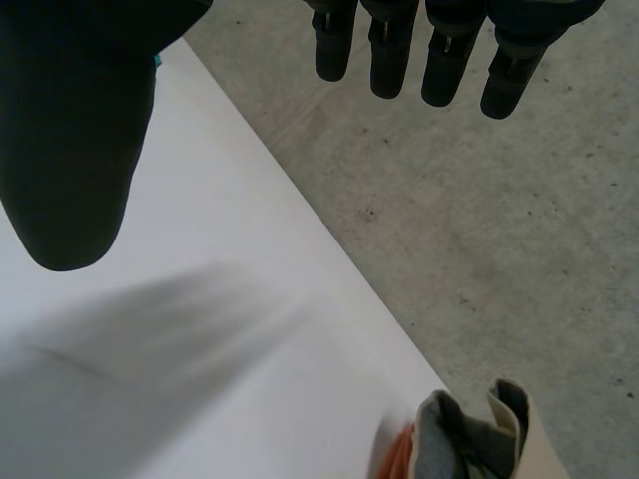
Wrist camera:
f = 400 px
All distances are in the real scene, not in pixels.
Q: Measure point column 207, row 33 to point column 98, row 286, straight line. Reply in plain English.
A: 25.4 inches or so.
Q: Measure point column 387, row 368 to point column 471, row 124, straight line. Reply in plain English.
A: 14.9 inches or so.
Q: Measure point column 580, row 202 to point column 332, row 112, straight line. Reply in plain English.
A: 15.6 inches or so.
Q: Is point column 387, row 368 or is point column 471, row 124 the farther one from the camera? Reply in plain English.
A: Point column 471, row 124, I'd say.
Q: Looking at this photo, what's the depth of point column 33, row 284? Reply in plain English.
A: The depth is 8.2 inches.
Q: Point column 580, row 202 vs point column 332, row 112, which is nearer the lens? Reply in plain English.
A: Point column 580, row 202 is nearer the lens.
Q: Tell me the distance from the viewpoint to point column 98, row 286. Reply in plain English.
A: It's roughly 9.4 inches from the lens.
